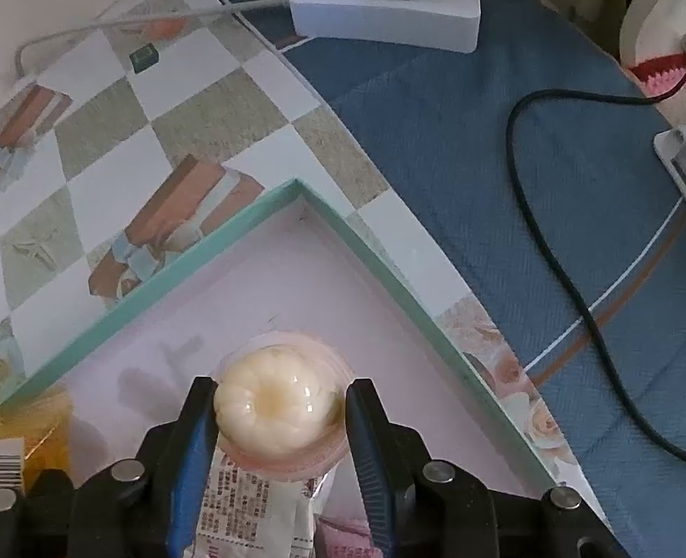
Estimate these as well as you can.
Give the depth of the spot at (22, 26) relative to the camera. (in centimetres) It's 24.1 centimetres away.
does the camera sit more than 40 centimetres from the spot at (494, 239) No.
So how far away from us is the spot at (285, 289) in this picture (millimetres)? Around 191 millimetres.
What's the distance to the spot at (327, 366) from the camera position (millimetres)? Somewhere near 109 millimetres.
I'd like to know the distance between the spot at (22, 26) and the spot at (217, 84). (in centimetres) They're about 20.7 centimetres apart.
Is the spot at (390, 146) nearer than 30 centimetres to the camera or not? Yes.
